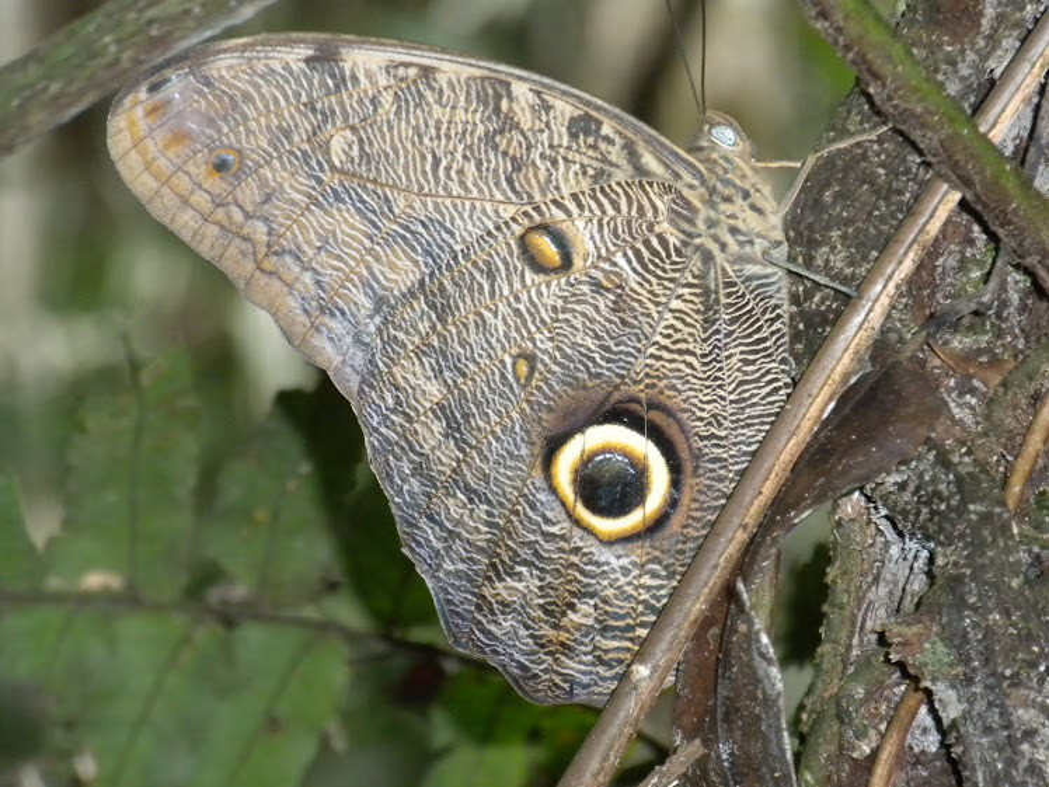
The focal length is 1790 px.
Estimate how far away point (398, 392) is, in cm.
19.3
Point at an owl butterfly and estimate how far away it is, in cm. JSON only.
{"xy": [490, 316], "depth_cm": 19.1}
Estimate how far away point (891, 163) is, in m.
0.174
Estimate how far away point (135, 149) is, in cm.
18.7
